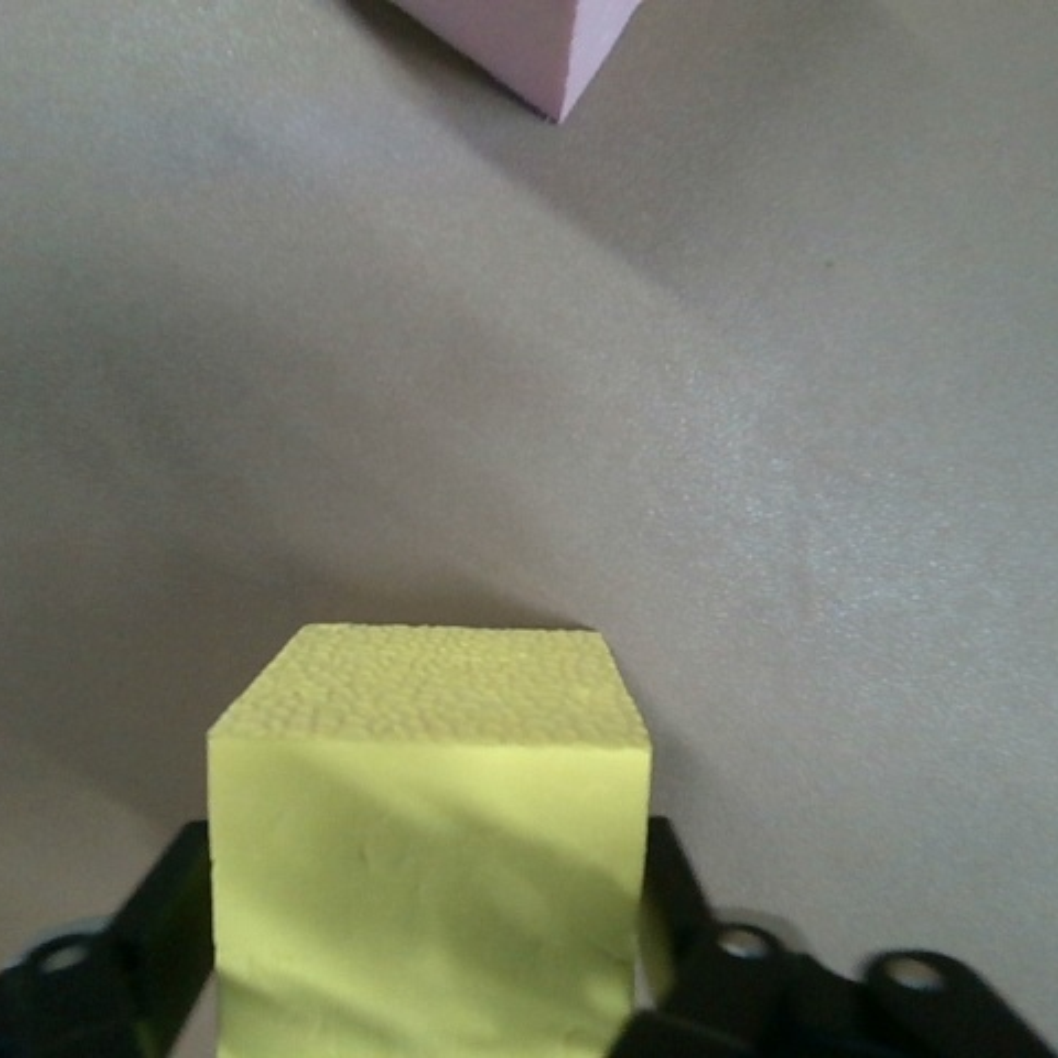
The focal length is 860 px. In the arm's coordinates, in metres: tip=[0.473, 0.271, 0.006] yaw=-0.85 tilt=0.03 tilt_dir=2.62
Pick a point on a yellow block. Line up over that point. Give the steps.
Yellow block: at (428, 792)
Going straight down, the gripper lands at: (429, 843)
Gap right in the picture ~ 0.004 m
Gap up in the picture ~ 0.032 m
Picture right, in the arm's axes = (cos(yaw), sin(yaw)) = (cos(-0.85), sin(-0.85)) = (0.660, -0.751)
Picture up, in the arm's axes = (-sin(yaw), cos(yaw)) = (0.751, 0.660)
Move = gap right * picture right + gap up * picture up = 0.004 * (0.660, -0.751) + 0.032 * (0.751, 0.660) = (0.027, 0.018) m
New position = tip + move = (0.473, 0.271) + (0.027, 0.018) = (0.500, 0.289) m
Length of the move = sqrt(0.027**2 + 0.018**2) = 0.032 m
Lined up before moving (within 0.02 m)? 0.032 >= 0.02, so no
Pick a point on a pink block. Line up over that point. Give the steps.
Pink block: at (547, 45)
Going straight down, the gripper lands at: (429, 843)
Gap right in the picture ~ 0.022 m
Gap up in the picture ~ 0.136 m
Picture right, in the arm's axes = (cos(yaw), sin(yaw)) = (cos(-0.85), sin(-0.85)) = (0.660, -0.751)
Picture up, in the arm's axes = (-sin(yaw), cos(yaw)) = (0.751, 0.660)
Move = gap right * picture right + gap up * picture up = 0.022 * (0.660, -0.751) + 0.136 * (0.751, 0.660) = (0.117, 0.073) m
New position = tip + move = (0.473, 0.271) + (0.117, 0.073) = (0.590, 0.344) m
Length of the move = sqrt(0.117**2 + 0.073**2) = 0.138 m
Lined up before moving (within 0.02 m)? 0.138 >= 0.02, so no
